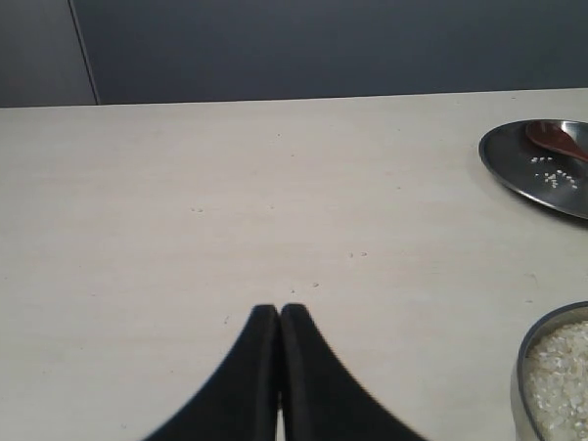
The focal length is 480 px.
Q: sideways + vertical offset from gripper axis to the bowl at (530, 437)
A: Slide 4 in to the right and 4 in down.
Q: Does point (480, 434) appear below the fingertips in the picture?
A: Yes.
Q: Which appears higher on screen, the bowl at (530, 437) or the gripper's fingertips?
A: In the image, the gripper's fingertips appear higher than the bowl at (530, 437).
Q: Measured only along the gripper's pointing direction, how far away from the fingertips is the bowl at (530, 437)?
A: Approx. 2 in.
